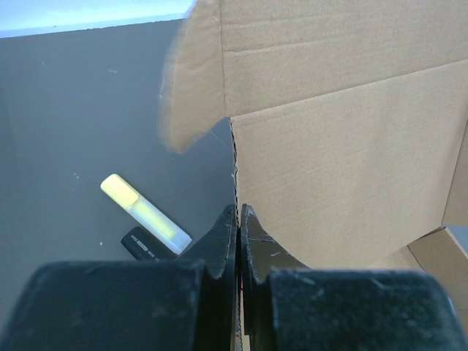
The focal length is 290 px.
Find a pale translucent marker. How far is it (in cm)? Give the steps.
Location: (119, 190)
Opposite edges: (138, 221), (152, 205)
Apparent size = sqrt((152 - 138)^2 + (221 - 205)^2) = 21 px
Real size ≈ 2.3 cm
Distance = focal length * real size / apparent size = 290 * 2.3 / 21 = 31.8 cm
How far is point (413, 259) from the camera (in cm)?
34.1
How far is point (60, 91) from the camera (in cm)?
36.8
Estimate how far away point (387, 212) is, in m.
0.26
